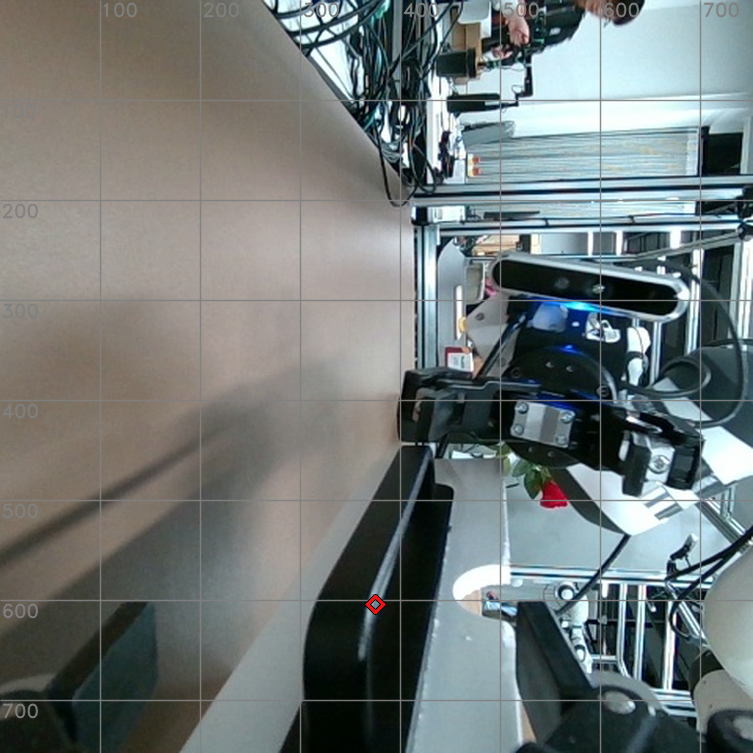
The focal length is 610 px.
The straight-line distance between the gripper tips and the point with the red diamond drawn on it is 2.6 cm.
